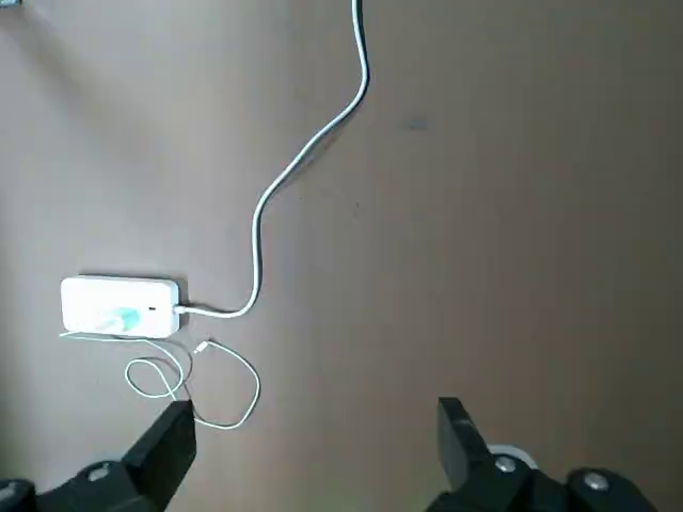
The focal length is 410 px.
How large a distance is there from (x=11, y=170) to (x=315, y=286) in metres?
0.525

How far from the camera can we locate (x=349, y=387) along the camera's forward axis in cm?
66.0

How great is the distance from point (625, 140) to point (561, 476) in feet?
1.698

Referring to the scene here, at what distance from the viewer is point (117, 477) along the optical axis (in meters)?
0.097

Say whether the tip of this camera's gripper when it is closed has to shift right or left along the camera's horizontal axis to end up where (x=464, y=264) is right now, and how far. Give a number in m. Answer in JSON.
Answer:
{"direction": "right", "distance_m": 0.190}

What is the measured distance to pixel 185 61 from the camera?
24.04 inches

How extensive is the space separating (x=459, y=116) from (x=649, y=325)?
415mm

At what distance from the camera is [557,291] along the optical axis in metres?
0.609

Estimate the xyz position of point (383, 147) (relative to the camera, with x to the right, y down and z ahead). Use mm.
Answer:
(59, -161, 602)

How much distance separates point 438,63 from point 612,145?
0.269 meters

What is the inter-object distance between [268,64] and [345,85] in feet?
0.385

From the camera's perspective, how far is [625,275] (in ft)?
1.956

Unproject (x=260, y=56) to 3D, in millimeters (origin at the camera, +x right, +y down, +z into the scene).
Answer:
(-120, -295, 599)

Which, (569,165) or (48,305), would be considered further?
(48,305)

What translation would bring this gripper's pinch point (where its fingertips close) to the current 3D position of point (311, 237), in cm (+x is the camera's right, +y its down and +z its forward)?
(-4.0, -8.6, 47.5)

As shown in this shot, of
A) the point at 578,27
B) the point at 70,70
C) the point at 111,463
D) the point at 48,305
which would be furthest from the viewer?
the point at 48,305

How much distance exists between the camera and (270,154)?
0.618m

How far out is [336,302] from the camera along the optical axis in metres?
0.642

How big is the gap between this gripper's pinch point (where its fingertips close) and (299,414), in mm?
559

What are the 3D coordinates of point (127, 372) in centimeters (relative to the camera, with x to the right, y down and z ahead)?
(-36.3, 19.4, 69.1)

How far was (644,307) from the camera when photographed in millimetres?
600

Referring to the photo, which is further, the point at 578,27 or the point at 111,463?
the point at 578,27

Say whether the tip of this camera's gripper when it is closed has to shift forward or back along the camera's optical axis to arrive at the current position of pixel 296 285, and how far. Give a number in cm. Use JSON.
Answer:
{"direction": "forward", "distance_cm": 48.8}

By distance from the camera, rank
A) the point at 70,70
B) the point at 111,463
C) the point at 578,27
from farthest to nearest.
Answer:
the point at 70,70 → the point at 578,27 → the point at 111,463

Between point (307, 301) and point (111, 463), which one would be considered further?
point (307, 301)

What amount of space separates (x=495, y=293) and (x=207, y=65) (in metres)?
0.547

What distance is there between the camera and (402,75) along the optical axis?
0.586 metres
